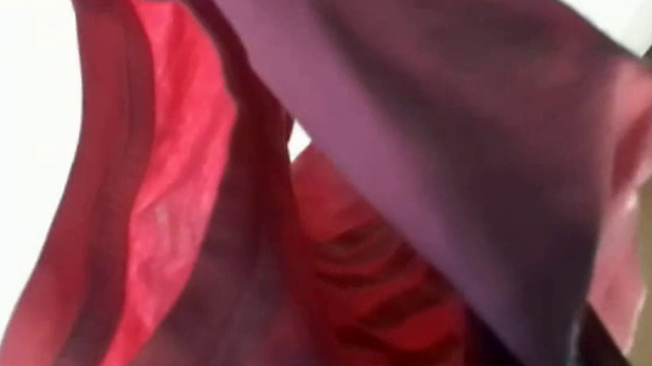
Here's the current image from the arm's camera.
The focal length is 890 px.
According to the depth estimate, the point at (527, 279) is 15 centimetres from the camera.
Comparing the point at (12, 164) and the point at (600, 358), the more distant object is the point at (12, 164).
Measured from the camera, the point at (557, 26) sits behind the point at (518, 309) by 3 centimetres.
